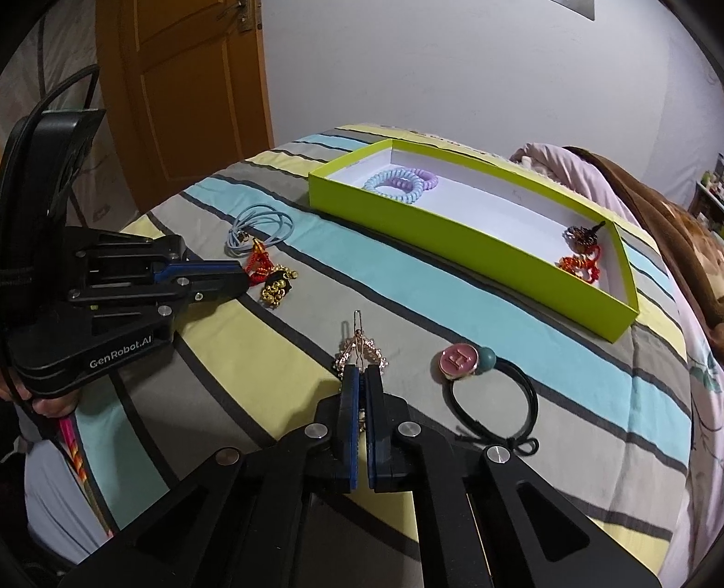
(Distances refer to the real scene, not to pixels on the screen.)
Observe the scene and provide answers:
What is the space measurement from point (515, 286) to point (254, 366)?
0.553ft

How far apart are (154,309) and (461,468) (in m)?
0.133

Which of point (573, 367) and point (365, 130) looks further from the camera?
point (365, 130)

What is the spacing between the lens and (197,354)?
141 millimetres

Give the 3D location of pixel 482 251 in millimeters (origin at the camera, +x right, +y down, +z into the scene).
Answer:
(78, -28, 171)

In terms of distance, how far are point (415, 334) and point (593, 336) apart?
13.1 centimetres

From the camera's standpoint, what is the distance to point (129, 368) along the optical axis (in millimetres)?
128

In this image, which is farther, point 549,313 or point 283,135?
point 283,135

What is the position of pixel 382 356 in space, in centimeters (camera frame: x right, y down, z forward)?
(1.0, 3.2, 14.3)

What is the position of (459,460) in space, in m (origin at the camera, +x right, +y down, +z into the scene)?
(0.028, 0.047, 0.067)

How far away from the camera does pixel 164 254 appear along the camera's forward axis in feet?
0.458

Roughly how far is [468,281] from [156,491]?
0.721ft

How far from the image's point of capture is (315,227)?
0.224 meters

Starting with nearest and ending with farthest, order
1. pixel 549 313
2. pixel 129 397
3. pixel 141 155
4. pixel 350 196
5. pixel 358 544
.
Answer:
1. pixel 358 544
2. pixel 129 397
3. pixel 549 313
4. pixel 350 196
5. pixel 141 155

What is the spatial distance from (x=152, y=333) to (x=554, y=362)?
21.0 cm

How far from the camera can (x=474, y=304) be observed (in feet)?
0.553

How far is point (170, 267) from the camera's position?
0.135 m

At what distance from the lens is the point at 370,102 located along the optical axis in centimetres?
104.3

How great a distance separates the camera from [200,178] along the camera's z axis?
1.078 meters

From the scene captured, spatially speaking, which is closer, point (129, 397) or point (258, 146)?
point (129, 397)

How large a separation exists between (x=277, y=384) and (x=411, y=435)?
8.1 centimetres

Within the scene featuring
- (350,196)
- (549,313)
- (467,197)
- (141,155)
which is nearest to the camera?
(549,313)

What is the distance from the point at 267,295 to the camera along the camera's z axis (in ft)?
0.535
